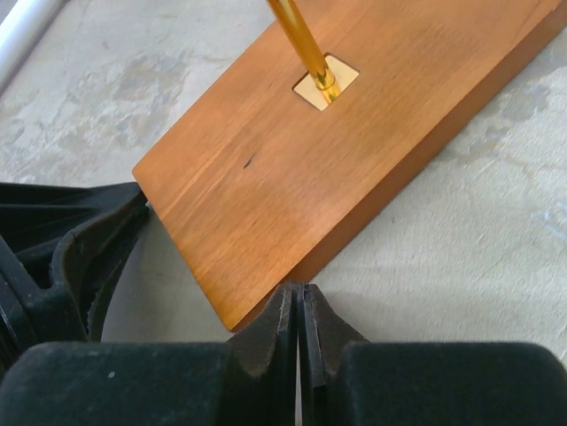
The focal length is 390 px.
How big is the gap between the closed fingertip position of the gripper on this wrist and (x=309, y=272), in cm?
1.6

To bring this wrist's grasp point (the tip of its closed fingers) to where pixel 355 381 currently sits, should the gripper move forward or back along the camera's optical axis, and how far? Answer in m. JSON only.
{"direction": "back", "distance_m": 0.112}

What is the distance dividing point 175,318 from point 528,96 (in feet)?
0.62

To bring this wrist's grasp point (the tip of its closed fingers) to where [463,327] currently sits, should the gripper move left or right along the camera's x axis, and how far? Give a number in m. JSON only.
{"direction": "right", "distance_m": 0.058}

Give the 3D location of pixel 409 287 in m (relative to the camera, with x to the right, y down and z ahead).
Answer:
(0.049, 0.029, 0.147)

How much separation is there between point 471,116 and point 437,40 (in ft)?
0.12

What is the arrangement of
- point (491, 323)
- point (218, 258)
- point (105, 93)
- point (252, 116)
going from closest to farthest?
point (491, 323) < point (218, 258) < point (252, 116) < point (105, 93)

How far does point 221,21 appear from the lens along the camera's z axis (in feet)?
0.90

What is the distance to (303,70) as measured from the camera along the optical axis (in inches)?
7.47

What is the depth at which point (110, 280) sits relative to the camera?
178 millimetres

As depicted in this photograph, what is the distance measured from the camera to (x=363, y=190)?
6.01 inches

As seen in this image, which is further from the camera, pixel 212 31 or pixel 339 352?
pixel 212 31

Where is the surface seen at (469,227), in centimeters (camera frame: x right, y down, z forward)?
(7.2, 0.6, 14.5)

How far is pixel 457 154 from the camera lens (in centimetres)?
15.8

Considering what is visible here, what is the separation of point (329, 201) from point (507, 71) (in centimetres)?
9.1

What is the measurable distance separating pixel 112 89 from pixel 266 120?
180 mm

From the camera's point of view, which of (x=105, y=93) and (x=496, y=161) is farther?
(x=105, y=93)

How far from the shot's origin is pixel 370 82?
0.17 m

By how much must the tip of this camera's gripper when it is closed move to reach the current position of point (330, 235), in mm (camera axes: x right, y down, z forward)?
(13, -19, 7)

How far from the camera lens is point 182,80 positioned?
269mm

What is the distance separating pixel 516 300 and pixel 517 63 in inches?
3.80

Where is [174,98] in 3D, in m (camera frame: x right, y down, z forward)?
(-0.073, -0.078, 0.265)

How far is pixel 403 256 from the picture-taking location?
15.3 cm

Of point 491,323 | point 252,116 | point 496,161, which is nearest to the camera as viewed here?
point 491,323

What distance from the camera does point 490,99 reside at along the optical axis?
158 millimetres

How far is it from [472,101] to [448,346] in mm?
146

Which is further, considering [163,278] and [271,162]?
[163,278]
